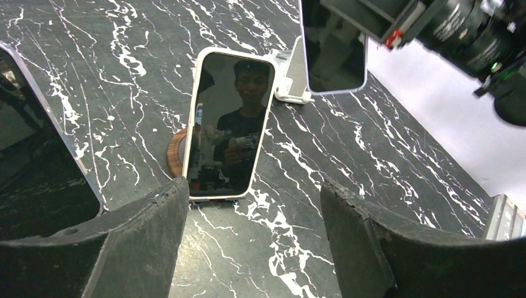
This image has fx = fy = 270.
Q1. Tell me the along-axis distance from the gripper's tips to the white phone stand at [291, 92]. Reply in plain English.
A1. Roughly 277 millimetres.

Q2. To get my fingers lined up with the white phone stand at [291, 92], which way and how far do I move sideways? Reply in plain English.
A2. 57 millimetres right, roughly.

